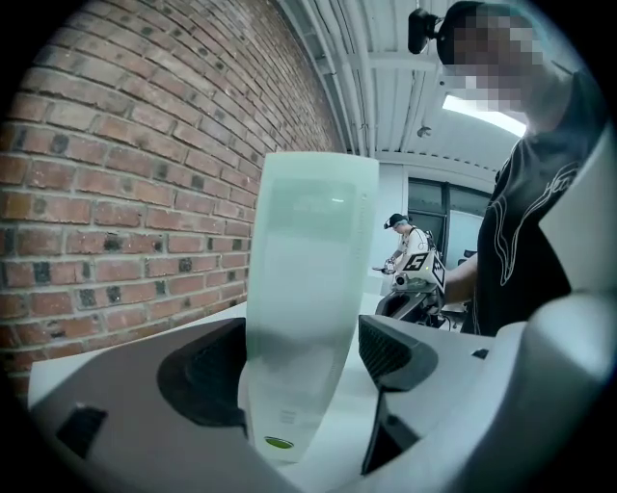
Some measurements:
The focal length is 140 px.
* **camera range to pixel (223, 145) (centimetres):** 38
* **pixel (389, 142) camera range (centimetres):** 204
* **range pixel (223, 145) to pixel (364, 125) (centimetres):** 196
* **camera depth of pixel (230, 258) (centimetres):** 50
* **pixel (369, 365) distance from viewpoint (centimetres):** 8
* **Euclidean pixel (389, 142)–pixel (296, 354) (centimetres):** 312
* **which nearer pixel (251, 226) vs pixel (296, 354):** pixel (296, 354)
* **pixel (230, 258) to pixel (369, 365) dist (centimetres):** 52
